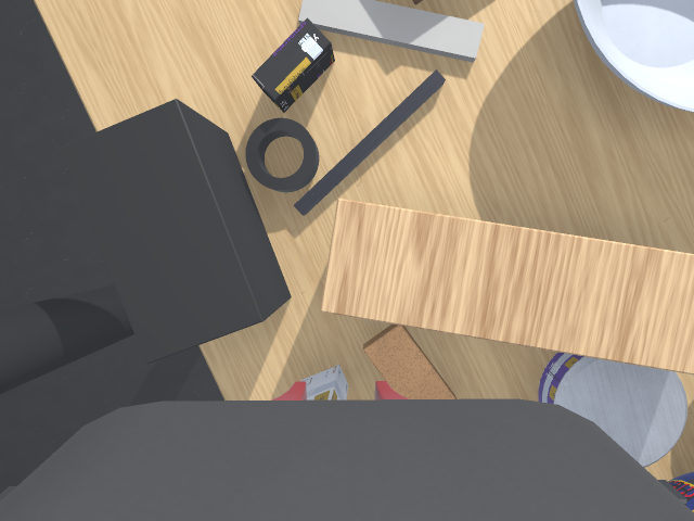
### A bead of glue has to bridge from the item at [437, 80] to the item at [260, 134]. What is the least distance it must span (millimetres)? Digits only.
6

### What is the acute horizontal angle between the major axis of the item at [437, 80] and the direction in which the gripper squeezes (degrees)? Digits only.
43

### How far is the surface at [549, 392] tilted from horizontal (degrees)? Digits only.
90

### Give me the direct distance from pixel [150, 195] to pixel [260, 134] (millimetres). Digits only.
93

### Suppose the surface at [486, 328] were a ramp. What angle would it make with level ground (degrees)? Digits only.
0

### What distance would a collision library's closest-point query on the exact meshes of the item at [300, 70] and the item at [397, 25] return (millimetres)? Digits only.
7

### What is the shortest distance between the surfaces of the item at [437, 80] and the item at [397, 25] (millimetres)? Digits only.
14

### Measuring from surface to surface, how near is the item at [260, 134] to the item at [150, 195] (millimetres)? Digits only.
8

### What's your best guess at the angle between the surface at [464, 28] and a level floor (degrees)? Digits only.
0

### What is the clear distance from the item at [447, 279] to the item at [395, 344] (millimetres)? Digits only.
18

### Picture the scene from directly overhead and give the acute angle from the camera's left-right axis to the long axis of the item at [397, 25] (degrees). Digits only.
13

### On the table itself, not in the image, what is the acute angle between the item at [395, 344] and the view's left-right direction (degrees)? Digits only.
54

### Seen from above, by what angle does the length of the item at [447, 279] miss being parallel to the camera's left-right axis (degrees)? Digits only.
9

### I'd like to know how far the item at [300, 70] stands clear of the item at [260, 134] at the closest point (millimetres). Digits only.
8

